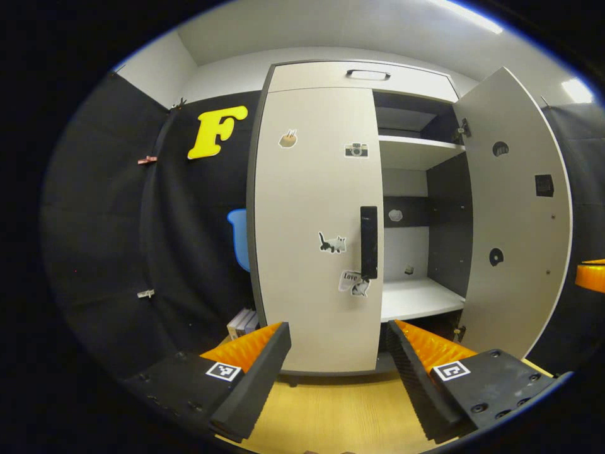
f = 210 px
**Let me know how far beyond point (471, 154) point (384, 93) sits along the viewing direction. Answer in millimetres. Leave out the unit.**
49

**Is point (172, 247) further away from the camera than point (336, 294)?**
yes

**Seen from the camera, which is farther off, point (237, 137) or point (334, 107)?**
point (237, 137)

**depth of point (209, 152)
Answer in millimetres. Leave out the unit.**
805

